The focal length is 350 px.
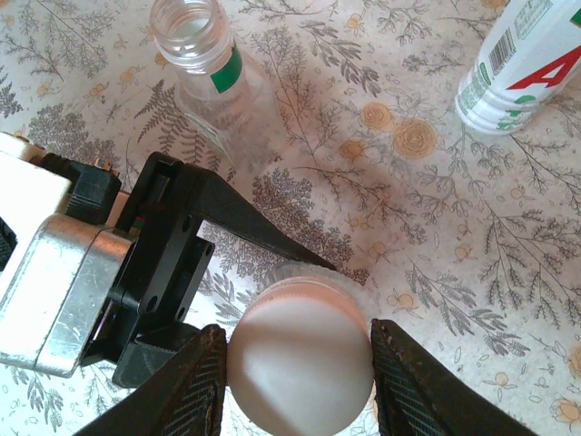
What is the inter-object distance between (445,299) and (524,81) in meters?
0.167

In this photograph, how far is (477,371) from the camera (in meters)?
0.268

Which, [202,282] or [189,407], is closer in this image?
[189,407]

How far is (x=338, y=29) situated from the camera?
35.0 cm

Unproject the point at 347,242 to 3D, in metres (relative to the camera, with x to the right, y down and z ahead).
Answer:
(0.047, 0.018, 0.302)

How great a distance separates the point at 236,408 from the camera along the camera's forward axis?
28.3cm

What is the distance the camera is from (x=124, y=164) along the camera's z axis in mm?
344

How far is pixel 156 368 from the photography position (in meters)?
0.149

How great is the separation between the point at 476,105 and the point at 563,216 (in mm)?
116

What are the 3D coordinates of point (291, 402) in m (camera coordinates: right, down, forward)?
(0.000, 0.047, 0.090)

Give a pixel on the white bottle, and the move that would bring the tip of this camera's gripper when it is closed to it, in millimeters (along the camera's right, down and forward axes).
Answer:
[536,54], offset (146, -133, 116)

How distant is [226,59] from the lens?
7.76 inches

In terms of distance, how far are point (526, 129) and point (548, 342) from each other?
0.583 ft

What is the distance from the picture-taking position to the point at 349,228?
30.5cm

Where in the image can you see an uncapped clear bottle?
[204,64]

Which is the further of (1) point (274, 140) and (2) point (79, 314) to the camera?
(1) point (274, 140)

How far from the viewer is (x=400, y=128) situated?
0.319 meters

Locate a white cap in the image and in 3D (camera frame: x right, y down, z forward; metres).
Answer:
[300, 363], at (0.002, 0.036, 0.089)

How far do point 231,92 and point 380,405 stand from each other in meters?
0.192

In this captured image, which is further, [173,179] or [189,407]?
[173,179]
